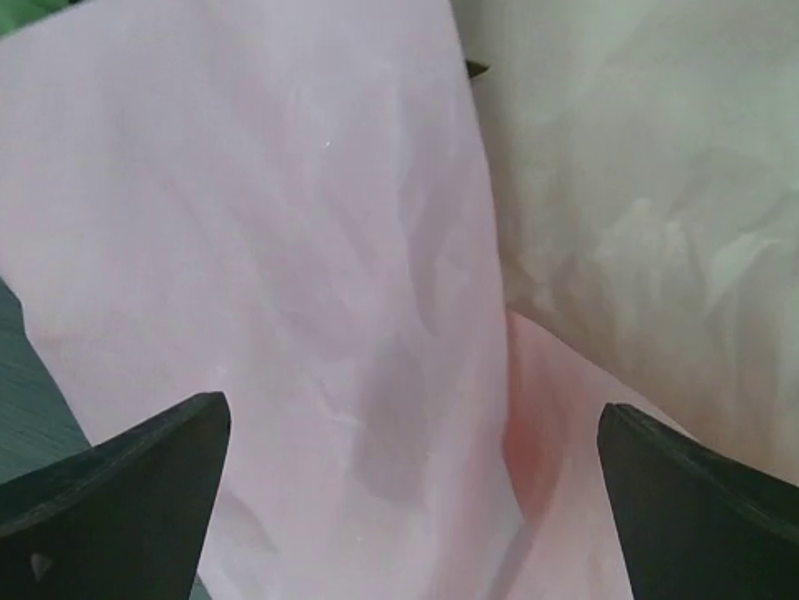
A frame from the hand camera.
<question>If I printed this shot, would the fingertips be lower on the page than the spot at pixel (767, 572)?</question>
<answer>no</answer>
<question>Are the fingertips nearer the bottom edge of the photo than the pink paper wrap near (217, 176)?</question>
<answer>yes</answer>
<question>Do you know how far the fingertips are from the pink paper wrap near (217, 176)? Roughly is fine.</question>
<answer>0.15 metres</answer>
